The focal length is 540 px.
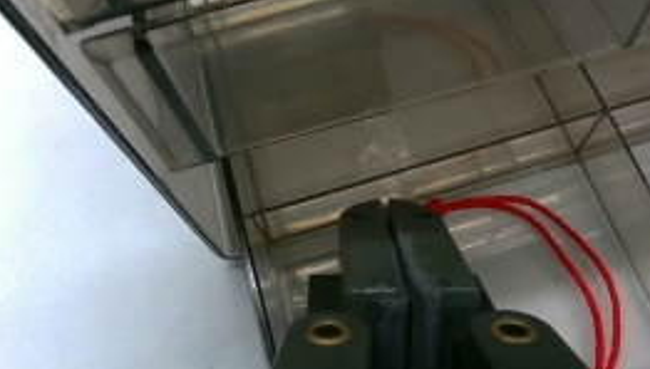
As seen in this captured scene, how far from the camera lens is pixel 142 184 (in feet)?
0.445

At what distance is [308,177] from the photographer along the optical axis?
12.6 cm

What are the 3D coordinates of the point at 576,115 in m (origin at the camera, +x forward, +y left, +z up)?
(0.126, -0.060, 0.016)

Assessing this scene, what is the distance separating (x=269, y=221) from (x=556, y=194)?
6.5 cm

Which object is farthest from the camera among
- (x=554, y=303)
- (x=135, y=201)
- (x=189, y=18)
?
(x=135, y=201)

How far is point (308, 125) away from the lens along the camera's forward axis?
0.290ft

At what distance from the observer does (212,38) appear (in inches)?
2.66

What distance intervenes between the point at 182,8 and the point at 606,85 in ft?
0.352

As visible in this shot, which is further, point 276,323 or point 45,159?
point 45,159

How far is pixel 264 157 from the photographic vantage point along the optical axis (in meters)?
0.129

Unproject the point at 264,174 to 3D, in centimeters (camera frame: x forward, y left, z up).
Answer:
(12.7, 1.4, 0.2)

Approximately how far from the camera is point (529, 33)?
0.082 metres

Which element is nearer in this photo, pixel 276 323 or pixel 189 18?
pixel 189 18

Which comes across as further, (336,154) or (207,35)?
(336,154)

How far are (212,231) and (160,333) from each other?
0.095 ft

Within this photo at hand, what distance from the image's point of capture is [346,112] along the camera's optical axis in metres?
0.088

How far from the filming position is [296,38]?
2.80 inches

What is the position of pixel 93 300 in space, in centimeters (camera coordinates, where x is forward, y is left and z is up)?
(12.3, 5.3, -2.7)

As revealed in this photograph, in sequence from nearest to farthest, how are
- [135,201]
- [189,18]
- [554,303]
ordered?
1. [189,18]
2. [554,303]
3. [135,201]

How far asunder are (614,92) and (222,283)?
103mm

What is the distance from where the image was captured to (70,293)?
0.124 meters
